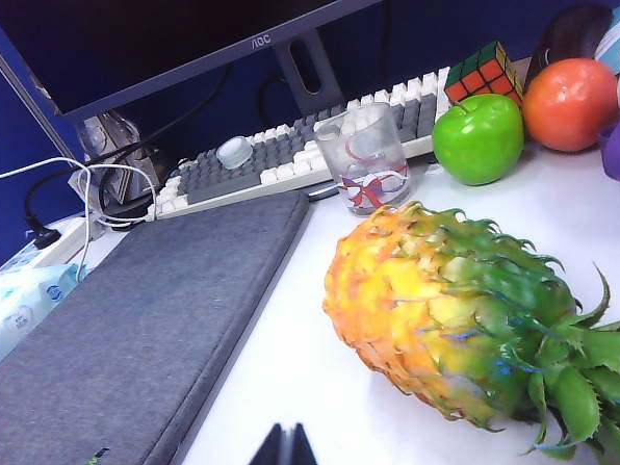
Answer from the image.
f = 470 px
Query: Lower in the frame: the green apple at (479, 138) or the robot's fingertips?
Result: the robot's fingertips
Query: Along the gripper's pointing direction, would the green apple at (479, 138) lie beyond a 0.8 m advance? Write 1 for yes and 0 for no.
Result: 0
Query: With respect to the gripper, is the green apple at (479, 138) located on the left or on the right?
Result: right
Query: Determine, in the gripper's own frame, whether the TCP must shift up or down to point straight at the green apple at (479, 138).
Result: down
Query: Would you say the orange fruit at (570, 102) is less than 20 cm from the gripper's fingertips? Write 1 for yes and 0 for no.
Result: 0
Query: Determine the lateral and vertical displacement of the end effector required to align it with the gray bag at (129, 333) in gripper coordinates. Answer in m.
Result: left: 0.177 m / down: 0.205 m
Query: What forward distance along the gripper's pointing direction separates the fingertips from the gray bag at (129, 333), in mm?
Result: approx. 256 mm
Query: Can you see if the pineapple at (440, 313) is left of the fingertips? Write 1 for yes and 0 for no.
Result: 0
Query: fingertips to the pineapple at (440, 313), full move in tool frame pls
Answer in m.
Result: right: 0.054 m / down: 0.050 m / forward: 0.099 m
